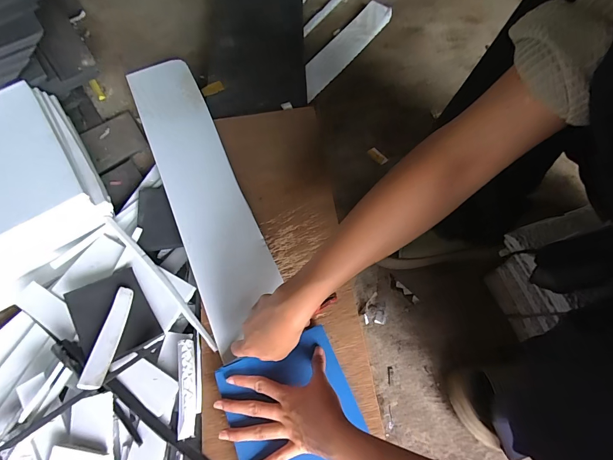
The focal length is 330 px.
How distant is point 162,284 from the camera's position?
493 mm

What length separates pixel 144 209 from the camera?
0.550 meters

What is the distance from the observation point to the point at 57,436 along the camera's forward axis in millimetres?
410

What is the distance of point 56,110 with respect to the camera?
0.592 m

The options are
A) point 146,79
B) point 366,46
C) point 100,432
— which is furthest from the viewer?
point 366,46

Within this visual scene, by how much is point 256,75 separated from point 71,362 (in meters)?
0.633

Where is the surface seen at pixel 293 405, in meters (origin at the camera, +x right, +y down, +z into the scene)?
(-0.015, 0.197, 0.367)

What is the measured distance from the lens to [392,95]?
0.763 metres

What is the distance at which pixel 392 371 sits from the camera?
1.651 ft

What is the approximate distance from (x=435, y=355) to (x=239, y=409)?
0.999ft

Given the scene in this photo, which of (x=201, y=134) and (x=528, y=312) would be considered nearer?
(x=528, y=312)

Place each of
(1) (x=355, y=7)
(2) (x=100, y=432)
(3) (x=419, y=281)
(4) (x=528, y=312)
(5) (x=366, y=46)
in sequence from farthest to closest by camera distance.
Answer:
1. (1) (x=355, y=7)
2. (5) (x=366, y=46)
3. (3) (x=419, y=281)
4. (4) (x=528, y=312)
5. (2) (x=100, y=432)

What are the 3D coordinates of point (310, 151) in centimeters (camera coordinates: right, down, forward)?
(0.8, -15.1, 63.3)

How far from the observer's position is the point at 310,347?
0.433 m

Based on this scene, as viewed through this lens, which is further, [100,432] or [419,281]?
[419,281]

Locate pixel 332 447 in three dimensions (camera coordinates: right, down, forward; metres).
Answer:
(0.024, 0.204, 0.308)

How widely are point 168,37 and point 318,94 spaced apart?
0.596 m

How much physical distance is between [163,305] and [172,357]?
0.074 m

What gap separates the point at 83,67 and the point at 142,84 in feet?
0.361

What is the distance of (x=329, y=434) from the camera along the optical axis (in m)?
0.313

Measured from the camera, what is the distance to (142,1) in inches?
38.01

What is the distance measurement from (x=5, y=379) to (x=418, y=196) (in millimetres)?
614
